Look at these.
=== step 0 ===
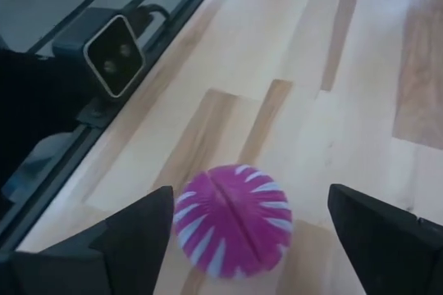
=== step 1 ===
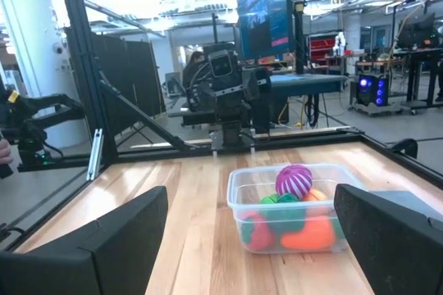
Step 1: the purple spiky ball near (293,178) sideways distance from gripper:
Right: 8.2 cm.
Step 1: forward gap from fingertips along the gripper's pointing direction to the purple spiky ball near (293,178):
23.9 cm.
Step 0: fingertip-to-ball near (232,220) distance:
1.3 cm.
